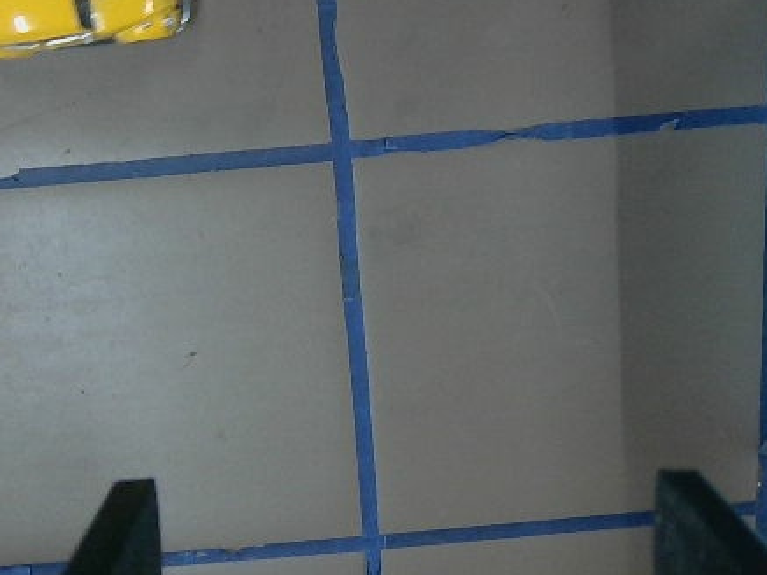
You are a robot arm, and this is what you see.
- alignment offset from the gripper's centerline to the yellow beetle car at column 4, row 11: Left: 7 inches and up: 5 inches.
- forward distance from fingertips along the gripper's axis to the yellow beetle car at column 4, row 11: 10 inches.
